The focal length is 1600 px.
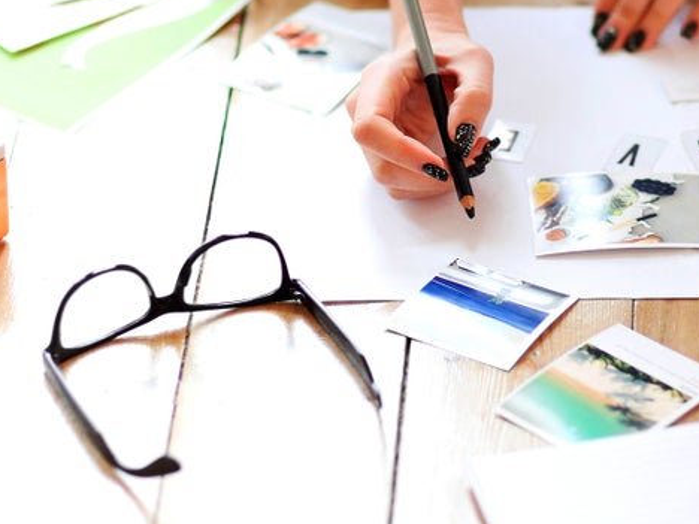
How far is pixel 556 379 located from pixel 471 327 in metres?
0.09

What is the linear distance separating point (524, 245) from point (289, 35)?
434 millimetres

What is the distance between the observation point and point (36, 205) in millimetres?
1449

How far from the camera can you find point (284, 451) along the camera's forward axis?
3.81ft

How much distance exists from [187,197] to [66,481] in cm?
34

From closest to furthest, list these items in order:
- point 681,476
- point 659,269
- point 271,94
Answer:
point 681,476
point 659,269
point 271,94

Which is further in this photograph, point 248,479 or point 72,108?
point 72,108

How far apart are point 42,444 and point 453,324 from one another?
32 centimetres

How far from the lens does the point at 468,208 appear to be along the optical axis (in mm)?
1284

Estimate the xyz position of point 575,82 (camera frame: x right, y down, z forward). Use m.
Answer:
(0.21, -0.17, 1.49)

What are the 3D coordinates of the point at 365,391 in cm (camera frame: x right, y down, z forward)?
(1, 10, 120)

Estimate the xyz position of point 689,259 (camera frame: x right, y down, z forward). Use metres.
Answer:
(0.27, 0.00, 1.28)

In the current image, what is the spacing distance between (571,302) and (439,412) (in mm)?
153

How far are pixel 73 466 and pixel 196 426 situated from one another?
9 centimetres

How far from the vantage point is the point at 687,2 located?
5.20 feet

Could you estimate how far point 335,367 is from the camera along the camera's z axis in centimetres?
123

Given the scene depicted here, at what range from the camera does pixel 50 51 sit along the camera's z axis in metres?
1.65

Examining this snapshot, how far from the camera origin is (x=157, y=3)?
1.69 m

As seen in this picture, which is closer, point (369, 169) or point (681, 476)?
point (681, 476)

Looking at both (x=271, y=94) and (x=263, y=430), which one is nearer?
(x=263, y=430)

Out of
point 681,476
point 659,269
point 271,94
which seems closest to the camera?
point 681,476

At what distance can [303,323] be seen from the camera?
1.27m

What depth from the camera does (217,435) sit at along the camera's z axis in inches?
46.6
